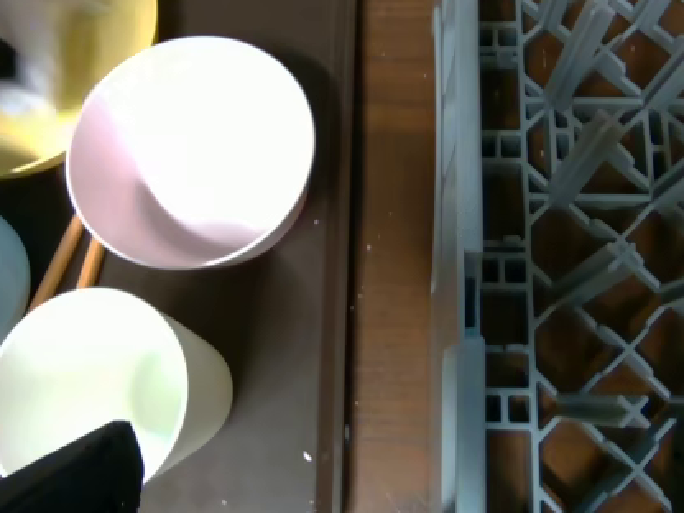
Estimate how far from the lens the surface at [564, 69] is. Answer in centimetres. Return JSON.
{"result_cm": 24.3}
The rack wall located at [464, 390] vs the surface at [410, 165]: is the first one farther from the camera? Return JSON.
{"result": false}
